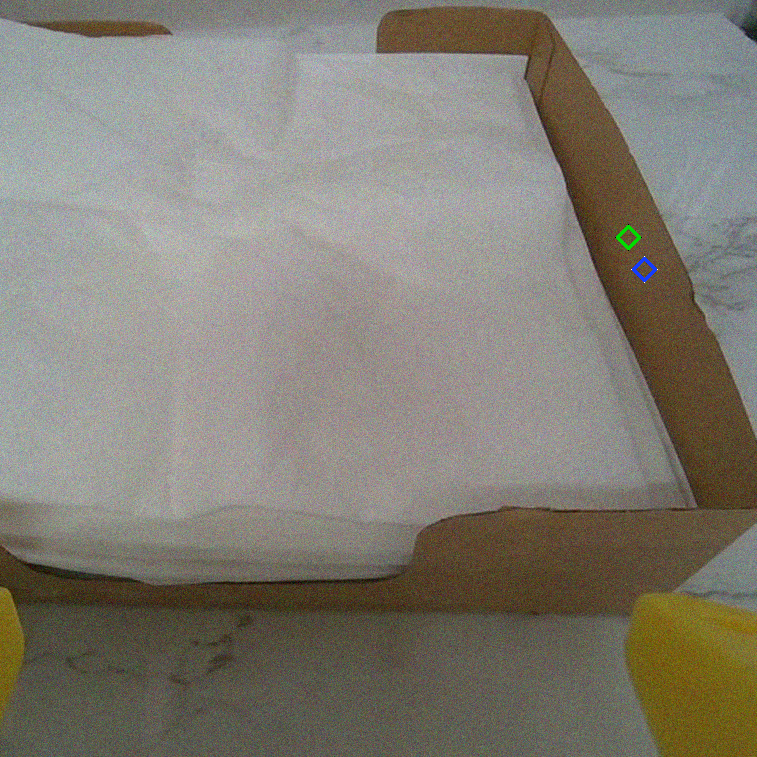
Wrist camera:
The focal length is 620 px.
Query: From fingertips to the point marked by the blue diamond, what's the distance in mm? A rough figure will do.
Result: 125 mm.
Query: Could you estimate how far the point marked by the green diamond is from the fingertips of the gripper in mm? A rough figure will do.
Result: 136 mm.
